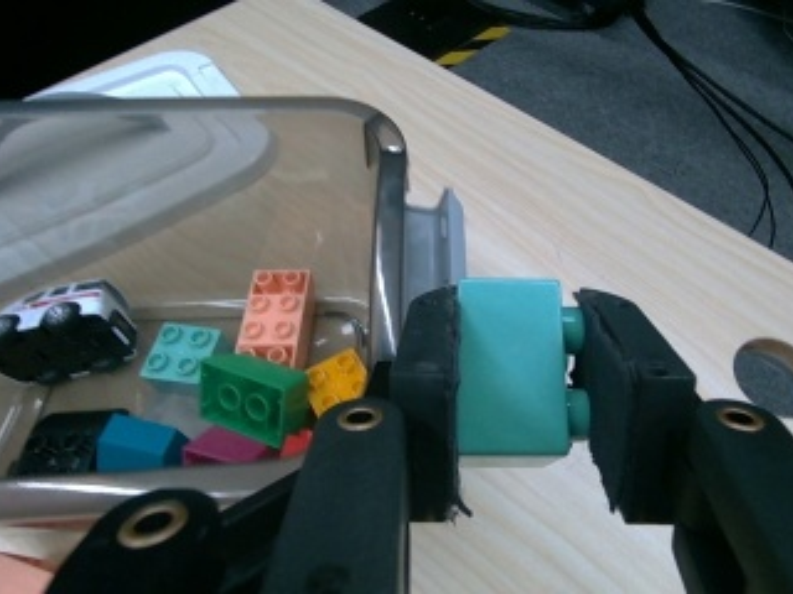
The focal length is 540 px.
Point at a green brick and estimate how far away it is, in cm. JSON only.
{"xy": [251, 399], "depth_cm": 25.0}
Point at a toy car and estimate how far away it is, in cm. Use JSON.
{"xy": [53, 327], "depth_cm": 25.9}
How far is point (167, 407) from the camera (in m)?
0.282
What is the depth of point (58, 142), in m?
0.236
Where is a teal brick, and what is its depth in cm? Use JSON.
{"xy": [511, 365], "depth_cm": 9.5}
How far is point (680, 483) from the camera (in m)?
0.075
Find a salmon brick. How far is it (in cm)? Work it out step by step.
Location: (276, 318)
Edge pixels: (247, 306), (312, 321)
Size in pixels = sqrt((312 - 247)**2 + (321 - 306)**2) = 67 px
Actual size ~ 3.5 cm
Depth = focal length * actual size / size in pixels = 540 * 3.5 / 67 = 28.2 cm
